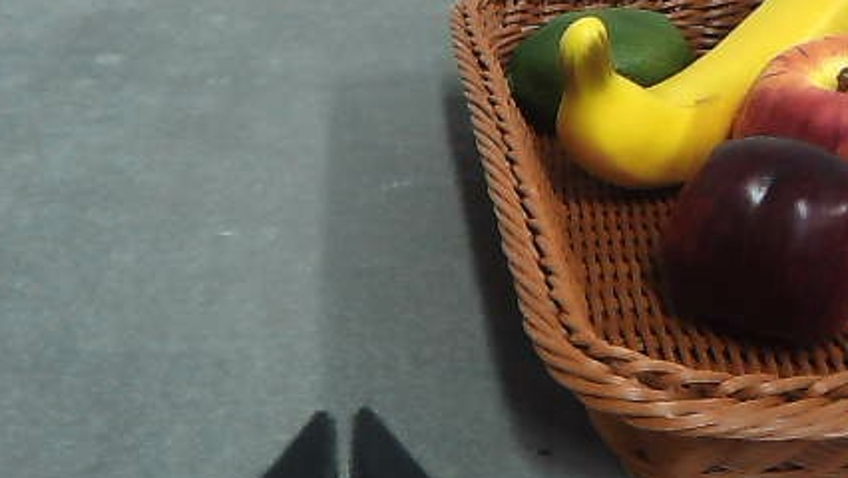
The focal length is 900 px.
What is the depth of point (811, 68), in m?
0.326
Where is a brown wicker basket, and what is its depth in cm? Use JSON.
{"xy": [709, 413], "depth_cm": 20.7}
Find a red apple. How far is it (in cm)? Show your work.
Position in the image: (775, 228)
Edge pixels: (744, 331), (802, 143)
Span in pixels = √((802 - 744)² + (331 - 143)²) = 197 px
Actual span ≈ 6.0 cm
Distance from the camera = focal length · actual span / span in pixels = 900 · 6.0 / 197 = 27.4 cm
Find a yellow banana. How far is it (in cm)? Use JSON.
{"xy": [637, 138], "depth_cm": 33.6}
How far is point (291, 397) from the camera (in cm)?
29.5
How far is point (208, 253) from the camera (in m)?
0.365
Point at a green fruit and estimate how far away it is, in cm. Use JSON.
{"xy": [651, 50], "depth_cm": 39.4}
